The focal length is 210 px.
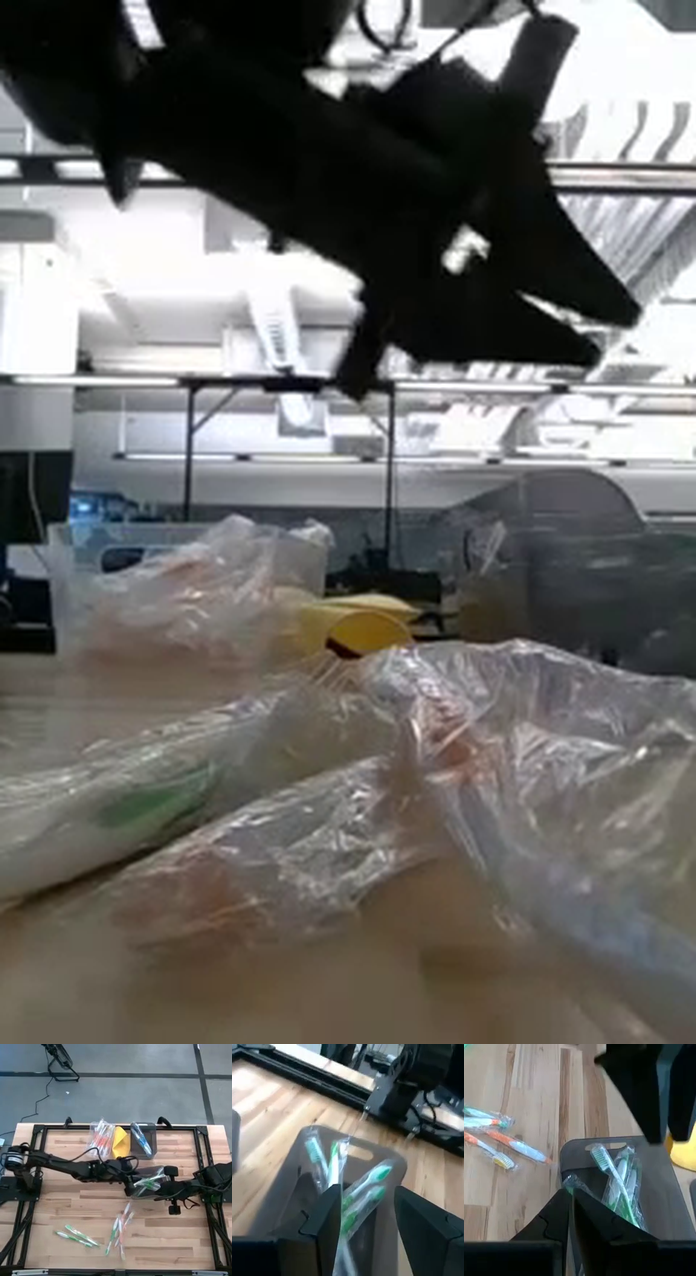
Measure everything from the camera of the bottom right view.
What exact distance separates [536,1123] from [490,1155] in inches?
3.59

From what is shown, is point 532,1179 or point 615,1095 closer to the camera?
point 532,1179

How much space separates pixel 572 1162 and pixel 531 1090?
16.2cm

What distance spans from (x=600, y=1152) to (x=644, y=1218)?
12.8cm

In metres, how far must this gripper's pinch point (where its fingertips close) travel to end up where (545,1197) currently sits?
0.194

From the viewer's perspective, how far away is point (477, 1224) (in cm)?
25.7

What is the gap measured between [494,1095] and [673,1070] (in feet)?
0.903

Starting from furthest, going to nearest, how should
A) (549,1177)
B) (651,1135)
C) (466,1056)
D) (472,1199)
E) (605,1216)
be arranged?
(466,1056)
(549,1177)
(472,1199)
(651,1135)
(605,1216)

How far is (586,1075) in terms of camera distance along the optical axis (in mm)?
404

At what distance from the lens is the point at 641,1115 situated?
0.518 ft

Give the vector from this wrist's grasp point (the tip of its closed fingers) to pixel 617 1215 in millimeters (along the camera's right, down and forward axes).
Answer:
(17, 1, -34)

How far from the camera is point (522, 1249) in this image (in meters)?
0.033

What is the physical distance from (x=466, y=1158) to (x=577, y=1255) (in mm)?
205

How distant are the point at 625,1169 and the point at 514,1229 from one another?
0.165 m

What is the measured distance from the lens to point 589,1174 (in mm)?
324

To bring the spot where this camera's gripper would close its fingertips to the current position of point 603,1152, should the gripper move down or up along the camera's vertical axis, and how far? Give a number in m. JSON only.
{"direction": "up", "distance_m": 0.028}

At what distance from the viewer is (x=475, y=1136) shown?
300 millimetres

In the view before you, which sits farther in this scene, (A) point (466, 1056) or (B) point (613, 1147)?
(A) point (466, 1056)

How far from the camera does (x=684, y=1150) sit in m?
0.368

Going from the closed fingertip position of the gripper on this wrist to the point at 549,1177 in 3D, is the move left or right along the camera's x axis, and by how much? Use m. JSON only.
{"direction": "left", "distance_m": 0.042}

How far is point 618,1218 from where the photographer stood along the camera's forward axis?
0.238ft

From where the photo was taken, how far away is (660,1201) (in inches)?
13.25

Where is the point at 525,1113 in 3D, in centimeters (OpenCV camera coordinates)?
(-9.2, -7.8, 34.0)

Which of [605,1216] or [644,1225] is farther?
[644,1225]

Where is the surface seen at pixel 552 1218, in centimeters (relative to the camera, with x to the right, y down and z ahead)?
(-1.0, 2.0, 6.9)

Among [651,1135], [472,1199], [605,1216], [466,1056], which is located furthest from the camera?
[466,1056]

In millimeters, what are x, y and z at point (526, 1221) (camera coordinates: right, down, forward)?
(-73, 83, 275)
